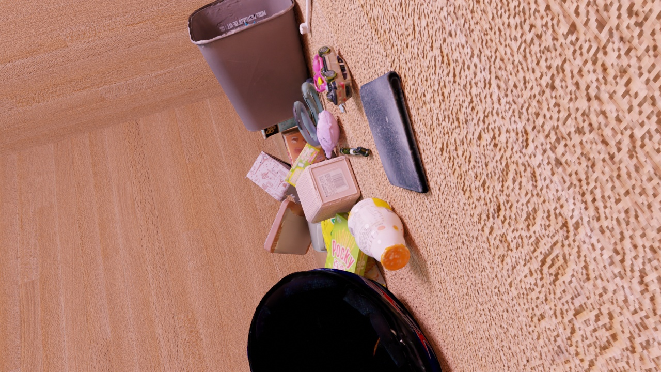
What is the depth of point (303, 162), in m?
0.943
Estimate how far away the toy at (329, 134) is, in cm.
81.5
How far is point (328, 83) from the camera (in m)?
0.739
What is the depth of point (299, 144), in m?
1.084
